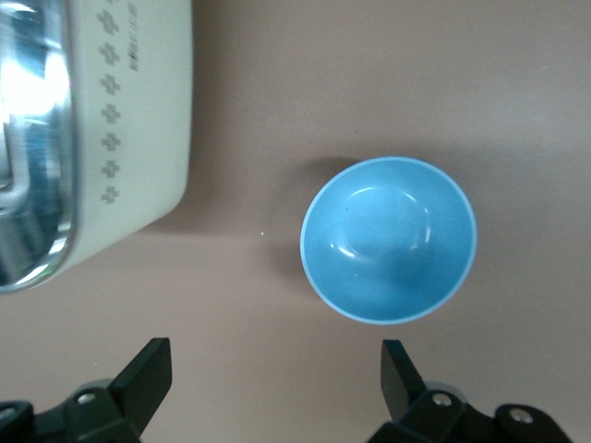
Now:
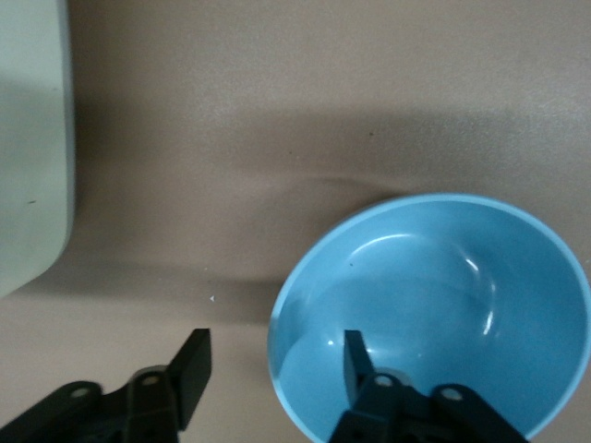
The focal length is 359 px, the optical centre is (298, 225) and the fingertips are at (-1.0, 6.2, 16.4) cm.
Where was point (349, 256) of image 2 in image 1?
[344, 201]
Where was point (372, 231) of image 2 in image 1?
[355, 183]
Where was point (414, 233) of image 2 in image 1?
[380, 186]
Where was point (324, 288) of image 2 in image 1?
[331, 222]
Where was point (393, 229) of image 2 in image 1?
[368, 183]
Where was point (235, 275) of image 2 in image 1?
[276, 217]
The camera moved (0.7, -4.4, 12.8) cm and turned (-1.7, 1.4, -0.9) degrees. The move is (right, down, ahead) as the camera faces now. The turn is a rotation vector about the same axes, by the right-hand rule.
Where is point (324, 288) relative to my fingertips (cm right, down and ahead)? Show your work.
Same point in image 1: (331, 222)
Lens distortion: small
Corrected for the turn = (331, 222) rotated by (1.7, -1.4, 0.9) degrees = (322, 212)
Parallax in y = 212 - 288 = -76 px
Pixels from centre = 212 - 225 = -13 px
Depth = (focal length * move down - pixels from centre * move ahead) / parallax = (359 * (-4.4) - (-13) * 12.8) / (-76) = (-1579.6 - (-166.4)) / (-76) = -1413.2 / (-76) = 18.6 cm
Right of the camera = (x - centre x) * depth / focal length = (324 - 298) * 18.6 / 359 = 1.3 cm
Down from the camera = (y - centre y) * depth / focal length = (288 - 225) * 18.6 / 359 = 3.3 cm
Offset = (right, down, depth) - fingertips = (1.3, 3.3, 18.6) - (-1.0, 6.2, 16.4) = (2.3, -2.9, 2.2) cm
If I closed now, would that point be between the fingertips? no
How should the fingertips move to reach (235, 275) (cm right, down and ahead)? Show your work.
Same point in image 1: (276, 217)
Lens distortion: small
Corrected for the turn = (276, 217) rotated by (1.7, -1.4, 0.9) degrees = (267, 206)
Parallax in y = 206 - 275 = -69 px
Pixels from centre = 206 - 225 = -19 px
Depth = (focal length * move down - pixels from centre * move ahead) / parallax = (359 * (-4.4) - (-19) * 12.8) / (-69) = (-1579.6 - (-243.2)) / (-69) = -1336.4 / (-69) = 19.4 cm
Right of the camera = (x - centre x) * depth / focal length = (235 - 298) * 19.4 / 359 = -3.4 cm
Down from the camera = (y - centre y) * depth / focal length = (275 - 225) * 19.4 / 359 = 2.7 cm
Offset = (right, down, depth) - fingertips = (-3.4, 2.7, 19.4) - (-1.0, 6.2, 16.4) = (-2.4, -3.5, 3.0) cm
If I closed now, would that point be between the fingertips? no
